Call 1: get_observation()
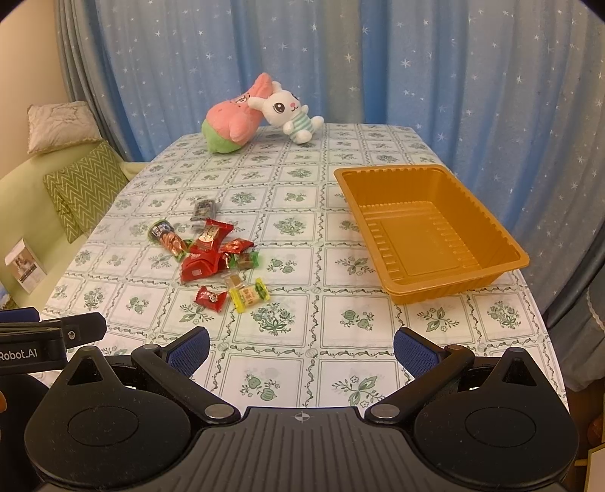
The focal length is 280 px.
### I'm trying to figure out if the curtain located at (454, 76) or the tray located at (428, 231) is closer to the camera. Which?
The tray is closer.

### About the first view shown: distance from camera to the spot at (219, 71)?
34.0 inches from the camera.

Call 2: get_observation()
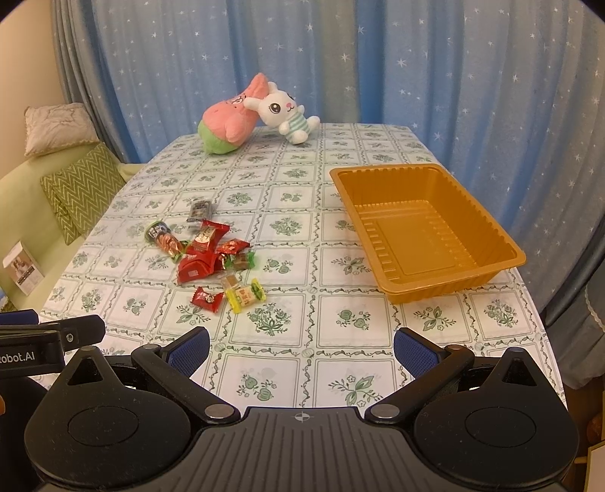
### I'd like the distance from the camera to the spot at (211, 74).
Somewhere near 34.2 inches.

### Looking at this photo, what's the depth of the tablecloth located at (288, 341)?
The camera is 11.9 inches from the tablecloth located at (288, 341).

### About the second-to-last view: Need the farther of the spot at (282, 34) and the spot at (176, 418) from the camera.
The spot at (282, 34), it's more distant.

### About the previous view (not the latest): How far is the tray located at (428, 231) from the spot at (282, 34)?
Looks like 31.6 inches.

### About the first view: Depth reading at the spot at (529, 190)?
32.0 inches from the camera.

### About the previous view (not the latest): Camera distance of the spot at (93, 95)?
Approximately 39.7 inches.

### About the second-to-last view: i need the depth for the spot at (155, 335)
Looks like 12.3 inches.

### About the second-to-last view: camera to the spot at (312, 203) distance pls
I'd estimate 19.2 inches.

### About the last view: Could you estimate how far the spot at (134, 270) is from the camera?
It's roughly 15.7 inches from the lens.

